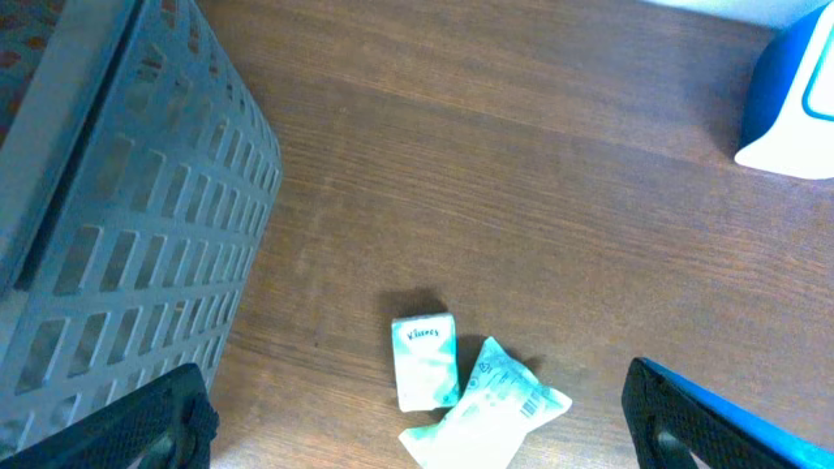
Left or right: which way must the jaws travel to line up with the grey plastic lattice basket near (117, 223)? left
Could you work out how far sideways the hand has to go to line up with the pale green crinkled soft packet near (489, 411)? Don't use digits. right: six centimetres
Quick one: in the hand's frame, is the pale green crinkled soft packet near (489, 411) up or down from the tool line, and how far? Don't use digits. down: twenty-one centimetres
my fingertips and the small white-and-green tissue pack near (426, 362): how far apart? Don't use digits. twenty-six centimetres
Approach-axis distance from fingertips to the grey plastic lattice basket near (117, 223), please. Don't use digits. nine centimetres
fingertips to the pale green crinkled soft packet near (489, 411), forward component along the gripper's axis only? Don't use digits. eighteen centimetres
